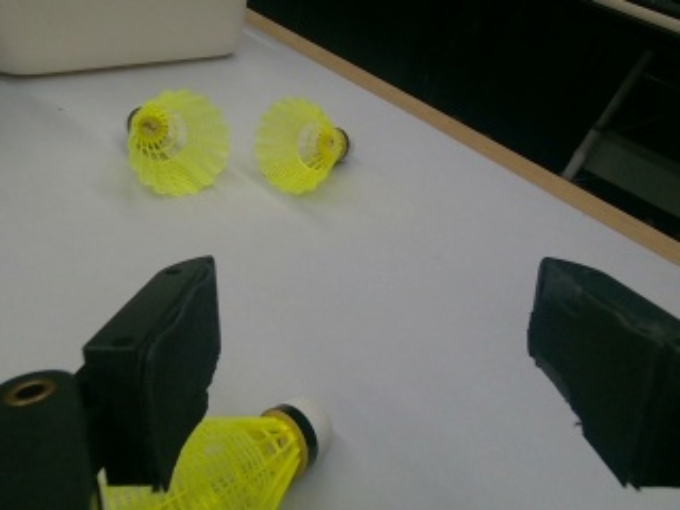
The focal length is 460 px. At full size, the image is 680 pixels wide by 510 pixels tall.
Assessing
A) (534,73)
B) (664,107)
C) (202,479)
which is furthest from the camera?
(534,73)

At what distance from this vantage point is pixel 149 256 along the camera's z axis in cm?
25.0

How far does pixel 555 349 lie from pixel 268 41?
54.9 centimetres

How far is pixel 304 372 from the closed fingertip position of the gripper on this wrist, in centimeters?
11.9

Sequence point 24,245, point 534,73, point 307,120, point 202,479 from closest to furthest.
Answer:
1. point 202,479
2. point 24,245
3. point 307,120
4. point 534,73

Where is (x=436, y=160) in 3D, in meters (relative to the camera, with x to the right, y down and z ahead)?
(0.087, -0.086, 0.420)

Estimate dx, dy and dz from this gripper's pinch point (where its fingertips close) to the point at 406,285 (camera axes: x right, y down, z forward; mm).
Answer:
(33, 10, 170)

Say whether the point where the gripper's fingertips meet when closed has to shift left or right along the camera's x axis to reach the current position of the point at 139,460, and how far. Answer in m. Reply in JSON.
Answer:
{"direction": "left", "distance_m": 0.037}

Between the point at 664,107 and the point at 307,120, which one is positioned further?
the point at 664,107

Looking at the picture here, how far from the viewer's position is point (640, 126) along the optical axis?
1.508 meters

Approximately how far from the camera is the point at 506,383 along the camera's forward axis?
24.4 cm

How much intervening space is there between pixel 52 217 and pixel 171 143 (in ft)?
0.270

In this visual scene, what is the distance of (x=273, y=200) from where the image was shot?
12.38 inches

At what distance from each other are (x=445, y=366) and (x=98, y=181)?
0.234 meters

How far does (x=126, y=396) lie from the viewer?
0.211ft

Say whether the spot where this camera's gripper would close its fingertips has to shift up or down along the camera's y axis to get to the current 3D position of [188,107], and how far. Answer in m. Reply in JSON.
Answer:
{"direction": "up", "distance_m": 0.101}

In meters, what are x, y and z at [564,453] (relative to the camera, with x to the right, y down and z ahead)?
(0.107, 0.095, 0.220)

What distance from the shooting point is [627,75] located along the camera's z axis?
4.664 ft

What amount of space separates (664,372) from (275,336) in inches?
7.22

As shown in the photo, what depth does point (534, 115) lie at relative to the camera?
1.707m

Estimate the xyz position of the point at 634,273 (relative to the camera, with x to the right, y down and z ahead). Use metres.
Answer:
(0.226, 0.014, 0.356)

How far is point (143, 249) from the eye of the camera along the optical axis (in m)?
0.252

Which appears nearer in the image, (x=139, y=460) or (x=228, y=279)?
(x=139, y=460)

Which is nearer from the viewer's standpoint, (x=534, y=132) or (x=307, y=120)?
(x=307, y=120)

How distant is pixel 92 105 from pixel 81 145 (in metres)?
0.059

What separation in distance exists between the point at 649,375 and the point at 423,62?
64.11 inches

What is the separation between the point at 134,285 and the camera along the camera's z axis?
0.760 feet
